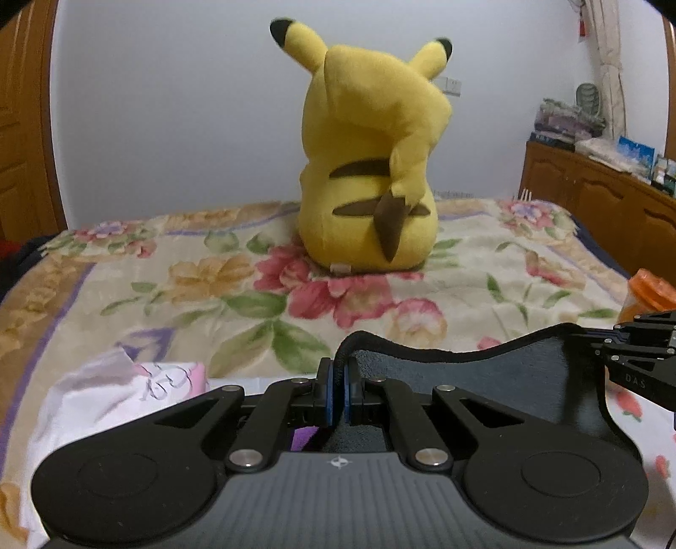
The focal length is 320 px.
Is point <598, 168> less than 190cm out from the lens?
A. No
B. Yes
B. Yes

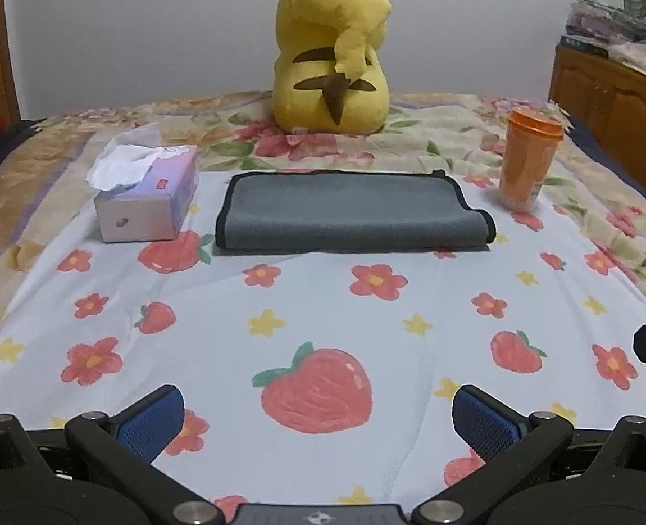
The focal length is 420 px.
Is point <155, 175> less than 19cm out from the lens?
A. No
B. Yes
A. No

